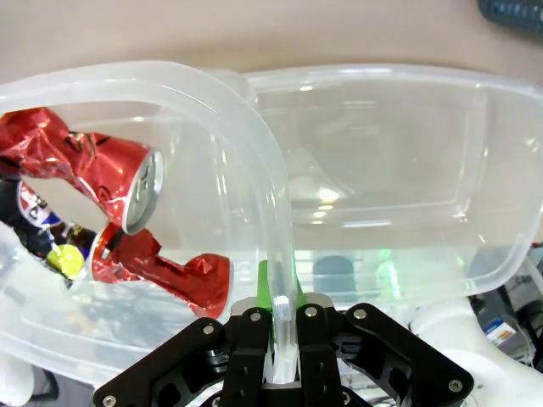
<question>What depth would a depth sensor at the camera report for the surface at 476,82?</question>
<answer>244 mm</answer>
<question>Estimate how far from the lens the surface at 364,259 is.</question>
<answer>374 mm</answer>
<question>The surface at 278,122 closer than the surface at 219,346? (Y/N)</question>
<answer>N</answer>
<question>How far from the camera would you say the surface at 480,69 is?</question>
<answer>235 mm</answer>
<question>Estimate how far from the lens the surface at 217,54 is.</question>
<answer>256 mm</answer>
